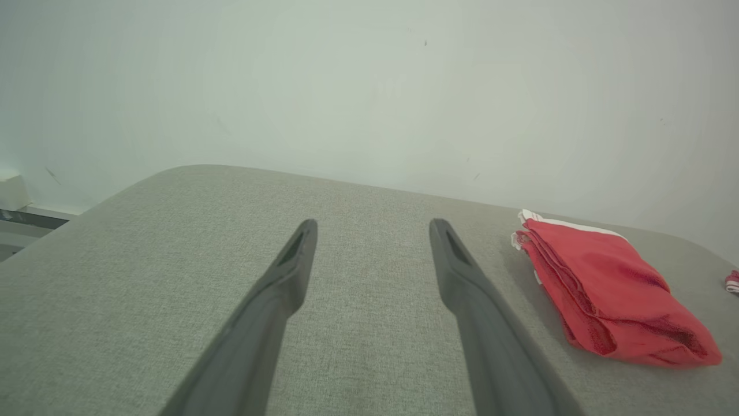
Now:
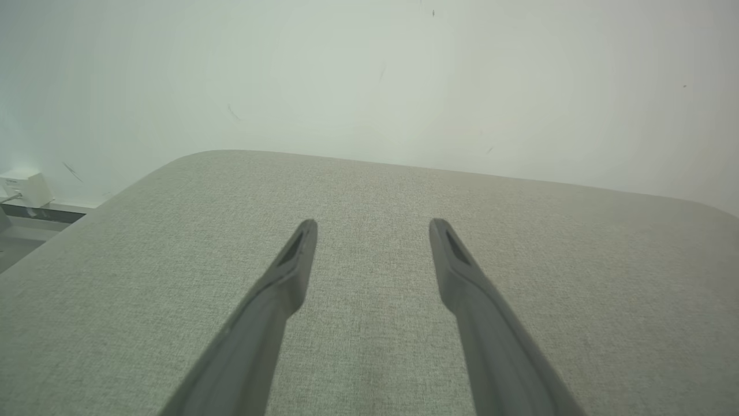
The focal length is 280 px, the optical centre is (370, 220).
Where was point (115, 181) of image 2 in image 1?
[96, 188]
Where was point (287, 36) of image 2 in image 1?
[281, 56]
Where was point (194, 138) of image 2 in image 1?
[181, 150]
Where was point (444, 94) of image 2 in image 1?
[434, 120]
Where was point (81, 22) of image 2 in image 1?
[74, 29]
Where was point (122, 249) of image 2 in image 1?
[90, 270]
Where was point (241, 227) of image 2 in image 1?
[216, 251]
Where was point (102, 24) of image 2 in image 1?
[95, 32]
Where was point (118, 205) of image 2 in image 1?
[92, 221]
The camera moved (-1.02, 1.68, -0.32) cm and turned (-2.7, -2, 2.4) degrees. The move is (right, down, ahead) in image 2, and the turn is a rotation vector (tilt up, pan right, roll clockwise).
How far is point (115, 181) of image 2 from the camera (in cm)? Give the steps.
In image 1: (96, 188)
Lens distortion: too large to triangulate
Depth by eye: about 71.6 cm
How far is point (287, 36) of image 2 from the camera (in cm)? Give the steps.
In image 1: (281, 56)
Lens distortion: small
Corrected for the turn = (281, 56) rotated by (2.7, 2, -2.4) degrees = (282, 44)
Parallax in y = 44 - 36 = 8 px, too small to triangulate
Depth by eye: about 54.2 cm
